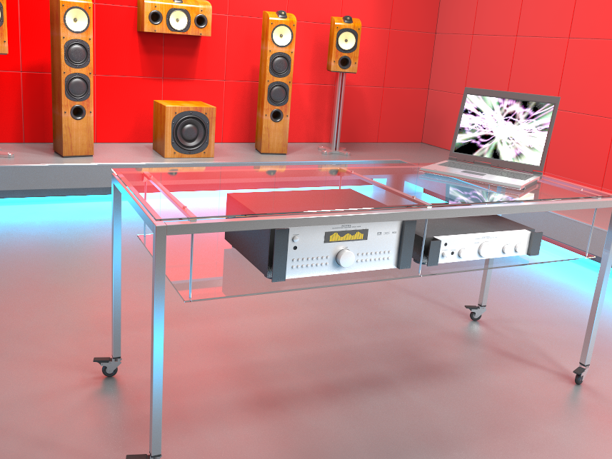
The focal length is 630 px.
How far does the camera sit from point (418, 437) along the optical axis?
189cm

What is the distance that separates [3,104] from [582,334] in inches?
153

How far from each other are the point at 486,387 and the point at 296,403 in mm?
679

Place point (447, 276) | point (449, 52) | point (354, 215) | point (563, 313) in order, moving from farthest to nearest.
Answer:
point (449, 52) > point (447, 276) > point (563, 313) > point (354, 215)

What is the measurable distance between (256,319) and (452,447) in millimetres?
980

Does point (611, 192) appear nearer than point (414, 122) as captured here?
Yes

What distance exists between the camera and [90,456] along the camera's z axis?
167 cm

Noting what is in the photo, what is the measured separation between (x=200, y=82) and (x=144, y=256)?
7.14 feet

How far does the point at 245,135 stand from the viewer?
17.1 ft

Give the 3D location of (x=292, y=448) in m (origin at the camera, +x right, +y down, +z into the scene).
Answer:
(-0.04, 0.61, 1.78)

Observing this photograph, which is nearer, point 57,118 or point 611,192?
point 611,192

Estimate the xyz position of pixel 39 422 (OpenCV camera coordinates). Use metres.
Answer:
(-0.76, 0.55, 1.79)

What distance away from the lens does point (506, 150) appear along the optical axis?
89.4 inches

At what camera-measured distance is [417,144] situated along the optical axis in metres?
5.89

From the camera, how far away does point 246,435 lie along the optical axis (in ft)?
5.97

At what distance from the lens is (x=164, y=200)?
1.56m

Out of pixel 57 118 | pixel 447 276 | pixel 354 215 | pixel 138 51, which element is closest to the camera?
pixel 354 215

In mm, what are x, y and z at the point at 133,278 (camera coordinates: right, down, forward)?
(-789, 222, 2873)

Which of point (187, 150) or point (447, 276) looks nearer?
point (447, 276)

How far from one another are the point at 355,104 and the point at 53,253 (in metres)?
3.25

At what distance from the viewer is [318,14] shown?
5.18m

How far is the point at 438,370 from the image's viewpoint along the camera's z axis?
2.29m

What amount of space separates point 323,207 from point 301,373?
2.58 ft
